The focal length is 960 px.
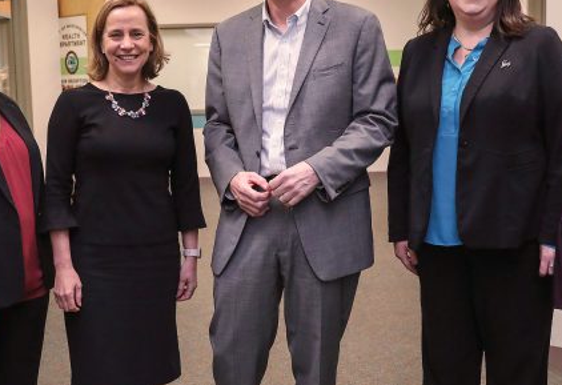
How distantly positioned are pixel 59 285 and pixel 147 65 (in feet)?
2.10

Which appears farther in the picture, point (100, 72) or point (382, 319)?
point (382, 319)

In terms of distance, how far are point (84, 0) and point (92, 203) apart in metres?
6.06

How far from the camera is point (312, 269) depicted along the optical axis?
2.61 meters

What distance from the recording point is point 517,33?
98.9 inches

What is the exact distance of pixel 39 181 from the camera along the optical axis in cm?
263

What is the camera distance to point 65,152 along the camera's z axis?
2560mm

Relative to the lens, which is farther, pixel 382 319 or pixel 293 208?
pixel 382 319

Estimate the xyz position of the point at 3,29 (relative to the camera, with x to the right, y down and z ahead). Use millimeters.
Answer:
(-2128, -1240, 7617)

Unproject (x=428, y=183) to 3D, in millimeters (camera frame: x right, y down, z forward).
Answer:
(393, -25, 2568)

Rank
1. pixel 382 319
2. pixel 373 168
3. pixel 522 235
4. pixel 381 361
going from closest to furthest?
pixel 522 235
pixel 381 361
pixel 382 319
pixel 373 168

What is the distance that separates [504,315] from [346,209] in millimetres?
512

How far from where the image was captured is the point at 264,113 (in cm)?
266

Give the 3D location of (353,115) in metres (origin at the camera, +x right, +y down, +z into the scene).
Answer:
(0.20, -0.21, 2.65)

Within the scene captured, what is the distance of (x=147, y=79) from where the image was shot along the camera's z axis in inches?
108

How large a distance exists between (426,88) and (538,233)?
0.49 m

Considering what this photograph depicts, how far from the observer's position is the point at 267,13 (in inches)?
107

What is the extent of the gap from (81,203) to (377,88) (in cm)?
85

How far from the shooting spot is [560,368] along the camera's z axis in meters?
4.42

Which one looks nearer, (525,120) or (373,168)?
(525,120)

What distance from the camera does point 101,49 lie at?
2.63 m

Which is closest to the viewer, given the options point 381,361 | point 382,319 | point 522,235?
point 522,235

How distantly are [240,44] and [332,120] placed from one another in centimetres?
34
